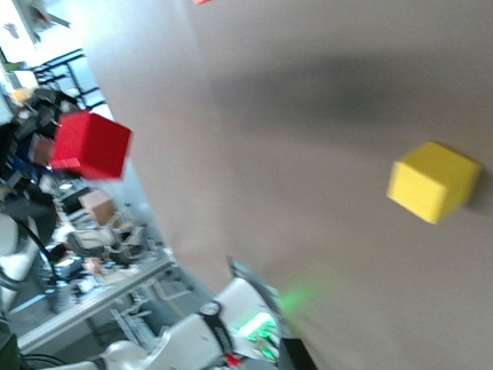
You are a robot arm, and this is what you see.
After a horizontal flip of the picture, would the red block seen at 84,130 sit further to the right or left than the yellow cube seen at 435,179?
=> Right
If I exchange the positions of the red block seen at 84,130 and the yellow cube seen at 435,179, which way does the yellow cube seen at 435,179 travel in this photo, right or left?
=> Left
